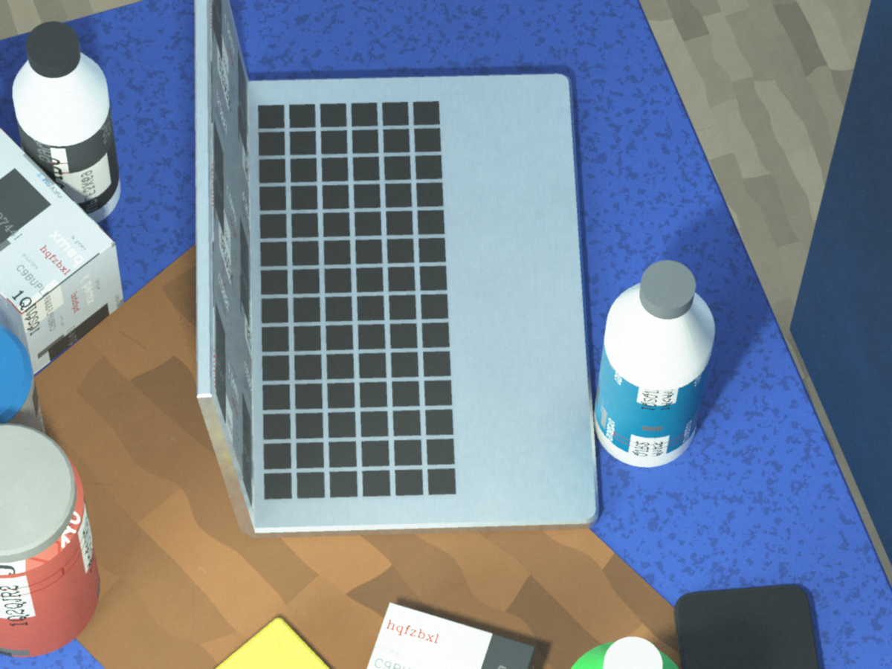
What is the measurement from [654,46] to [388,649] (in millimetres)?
455

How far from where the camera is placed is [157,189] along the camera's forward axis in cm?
206.0

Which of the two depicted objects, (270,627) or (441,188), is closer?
(270,627)

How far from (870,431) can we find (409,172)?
85.0 centimetres

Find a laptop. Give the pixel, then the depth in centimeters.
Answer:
[390,299], 201.3 centimeters

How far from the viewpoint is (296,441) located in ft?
6.47

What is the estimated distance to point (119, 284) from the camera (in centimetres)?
199.7

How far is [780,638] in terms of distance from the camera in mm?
1927

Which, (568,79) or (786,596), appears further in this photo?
(568,79)

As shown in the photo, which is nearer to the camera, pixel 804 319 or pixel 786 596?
pixel 786 596

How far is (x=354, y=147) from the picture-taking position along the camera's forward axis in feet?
6.75

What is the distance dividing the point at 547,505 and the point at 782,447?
0.15 metres

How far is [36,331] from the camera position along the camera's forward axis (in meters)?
1.96

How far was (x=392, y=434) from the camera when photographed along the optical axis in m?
1.98

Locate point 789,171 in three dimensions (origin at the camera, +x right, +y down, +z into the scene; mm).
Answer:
(307, -146, 3018)

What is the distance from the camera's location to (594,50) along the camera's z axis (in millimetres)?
2110

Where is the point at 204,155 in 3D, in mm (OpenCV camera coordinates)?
(-132, -98, 1845)

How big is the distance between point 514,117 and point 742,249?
0.16 meters
